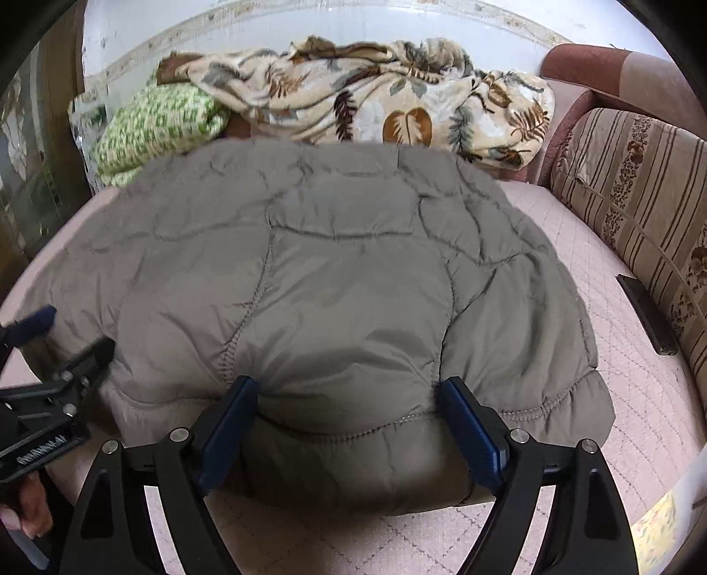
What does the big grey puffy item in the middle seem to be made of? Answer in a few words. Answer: Padded, smooth synthetic fabric
how much further is the spot at <241, 134> than the spot at <489, 189> from the cam
Reply in plain English. Answer: Approximately 31.1 centimetres.
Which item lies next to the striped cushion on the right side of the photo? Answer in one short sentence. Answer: A dark, flat, rectangular object lies next to the striped cushion.
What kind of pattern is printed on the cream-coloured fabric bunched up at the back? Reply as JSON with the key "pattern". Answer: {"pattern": "leaves"}
